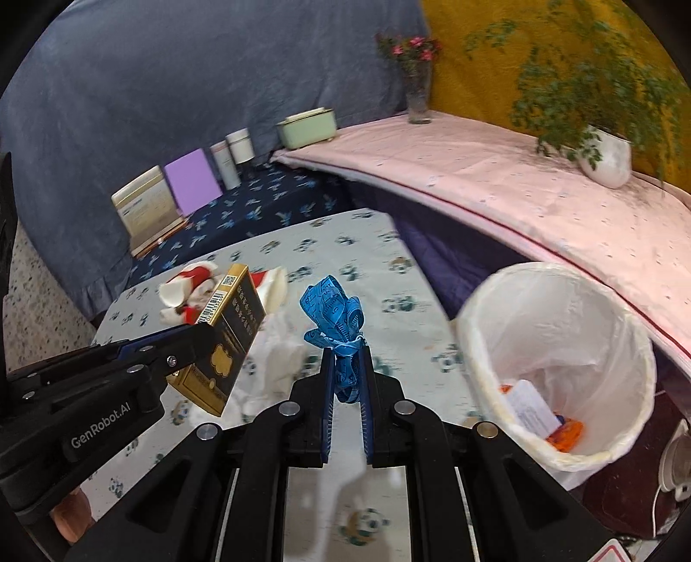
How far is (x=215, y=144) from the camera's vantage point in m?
0.812

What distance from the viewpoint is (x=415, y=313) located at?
28.7 centimetres

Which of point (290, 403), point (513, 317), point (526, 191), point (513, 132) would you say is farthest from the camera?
point (513, 132)

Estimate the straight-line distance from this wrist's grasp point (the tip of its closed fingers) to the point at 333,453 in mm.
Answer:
121

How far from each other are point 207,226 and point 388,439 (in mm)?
775

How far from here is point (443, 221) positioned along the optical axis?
0.610 metres

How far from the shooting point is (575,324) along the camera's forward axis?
0.909 ft

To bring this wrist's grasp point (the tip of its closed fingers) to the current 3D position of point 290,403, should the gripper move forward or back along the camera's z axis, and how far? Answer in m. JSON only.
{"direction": "back", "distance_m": 0.048}

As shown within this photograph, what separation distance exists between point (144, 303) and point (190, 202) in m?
0.528

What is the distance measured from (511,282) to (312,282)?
0.258 m

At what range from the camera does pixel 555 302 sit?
0.291 m

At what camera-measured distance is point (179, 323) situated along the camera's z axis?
12.50 inches

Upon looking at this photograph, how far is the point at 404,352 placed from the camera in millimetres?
253

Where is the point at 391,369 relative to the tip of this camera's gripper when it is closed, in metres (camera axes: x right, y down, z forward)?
(0.040, 0.038, 0.112)

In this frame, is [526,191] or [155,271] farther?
[155,271]

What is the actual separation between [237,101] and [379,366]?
3.303ft

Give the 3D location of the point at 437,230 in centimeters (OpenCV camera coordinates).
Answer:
(22.9, -15.4, 64.5)

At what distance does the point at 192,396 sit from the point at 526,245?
402mm

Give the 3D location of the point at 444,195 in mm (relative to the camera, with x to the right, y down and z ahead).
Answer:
(161, -158, 405)

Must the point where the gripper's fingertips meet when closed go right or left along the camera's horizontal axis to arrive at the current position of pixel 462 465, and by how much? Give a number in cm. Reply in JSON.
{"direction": "right", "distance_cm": 3.4}

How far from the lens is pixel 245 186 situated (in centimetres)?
87.5

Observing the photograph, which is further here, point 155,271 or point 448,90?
point 448,90

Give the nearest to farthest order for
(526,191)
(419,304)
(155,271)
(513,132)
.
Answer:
(419,304) → (526,191) → (155,271) → (513,132)

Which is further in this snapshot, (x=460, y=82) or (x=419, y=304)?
(x=460, y=82)

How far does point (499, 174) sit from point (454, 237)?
8.10 inches

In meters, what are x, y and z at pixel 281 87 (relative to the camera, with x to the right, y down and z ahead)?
(-0.250, -0.768, 0.777)

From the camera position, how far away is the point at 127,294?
48.4 centimetres
